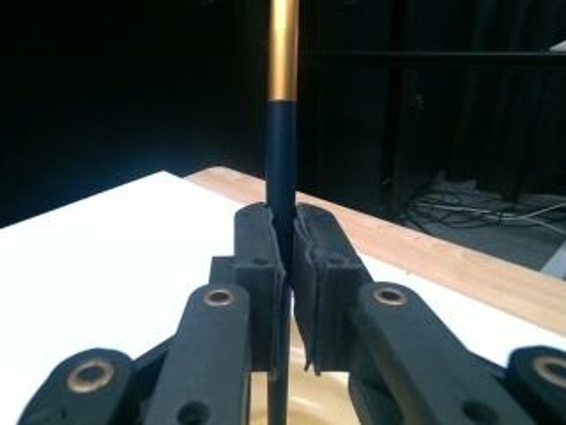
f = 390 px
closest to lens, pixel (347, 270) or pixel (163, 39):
Pixel (347, 270)
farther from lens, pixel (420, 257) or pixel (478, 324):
Pixel (420, 257)
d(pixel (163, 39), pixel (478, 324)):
101.6 cm
